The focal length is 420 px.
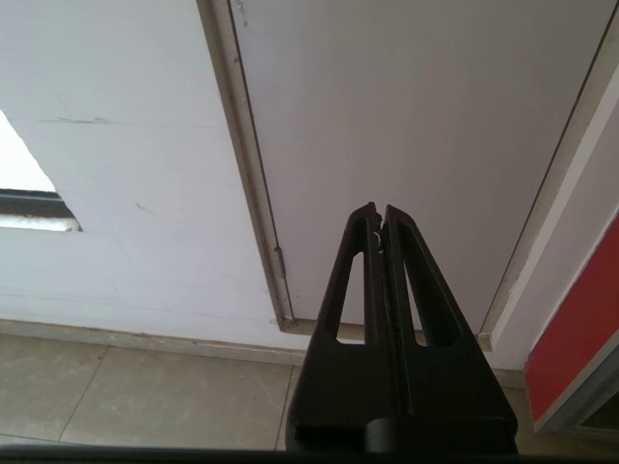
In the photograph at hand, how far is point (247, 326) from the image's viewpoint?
3.761ft

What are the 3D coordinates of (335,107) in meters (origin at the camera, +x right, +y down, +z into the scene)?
(0.041, -0.192, 0.651)

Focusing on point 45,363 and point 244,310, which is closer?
point 244,310

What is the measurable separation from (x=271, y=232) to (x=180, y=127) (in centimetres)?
28.5

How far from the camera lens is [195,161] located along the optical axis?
745mm

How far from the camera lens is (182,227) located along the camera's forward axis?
2.906 feet

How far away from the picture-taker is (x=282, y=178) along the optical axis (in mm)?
778

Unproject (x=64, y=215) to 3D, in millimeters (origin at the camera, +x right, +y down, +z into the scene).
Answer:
(-539, -36, 970)

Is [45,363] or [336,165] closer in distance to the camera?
[336,165]

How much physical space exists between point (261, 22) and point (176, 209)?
407mm

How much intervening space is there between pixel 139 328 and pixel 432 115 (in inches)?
40.51

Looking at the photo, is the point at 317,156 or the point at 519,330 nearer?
the point at 317,156

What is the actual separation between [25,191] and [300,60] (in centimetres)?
75.4

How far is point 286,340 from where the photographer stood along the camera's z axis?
1167 millimetres

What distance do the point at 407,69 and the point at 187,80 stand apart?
32.1 centimetres

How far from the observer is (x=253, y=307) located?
1.07 m

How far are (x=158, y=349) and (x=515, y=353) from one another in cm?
101.2

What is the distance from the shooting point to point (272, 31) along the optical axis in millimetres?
585

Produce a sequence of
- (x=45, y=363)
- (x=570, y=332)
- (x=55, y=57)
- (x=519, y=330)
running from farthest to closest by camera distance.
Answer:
1. (x=45, y=363)
2. (x=519, y=330)
3. (x=570, y=332)
4. (x=55, y=57)

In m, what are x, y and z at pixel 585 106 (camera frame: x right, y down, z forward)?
(0.397, -0.181, 0.574)

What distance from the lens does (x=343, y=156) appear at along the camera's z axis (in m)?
0.72

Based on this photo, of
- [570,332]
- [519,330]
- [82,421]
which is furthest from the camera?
[82,421]

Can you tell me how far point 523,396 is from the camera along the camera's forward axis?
1.09 m
